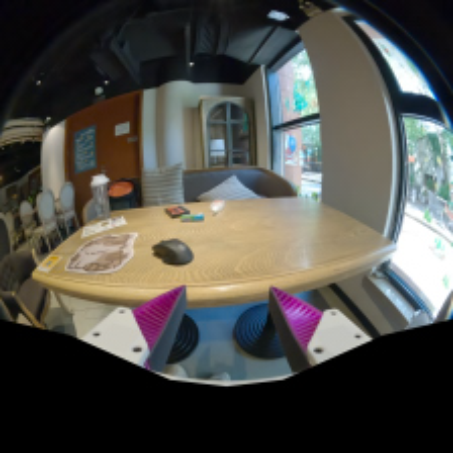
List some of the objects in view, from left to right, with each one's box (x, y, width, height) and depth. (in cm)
1. white plastic object: [81, 307, 69, 59]; 6.9 cm
2. white paper card: [81, 216, 46, 23]; 69.4 cm
3. white chair: [83, 198, 14, 26]; 120.8 cm
4. white plastic object: [91, 174, 18, 12]; 65.8 cm
5. clear plastic bottle: [91, 174, 18, 46]; 67.0 cm
6. striped pillow: [142, 164, 42, 42]; 160.6 cm
7. black computer mouse: [152, 239, 42, 26]; 39.2 cm
8. gray sofa: [184, 168, 113, 34]; 175.4 cm
9. striped pillow: [198, 176, 63, 26]; 163.5 cm
10. glass door cabinet: [200, 97, 55, 71]; 240.5 cm
11. white plastic object: [210, 200, 14, 14]; 76.5 cm
12. white plastic object: [307, 309, 65, 57]; 6.9 cm

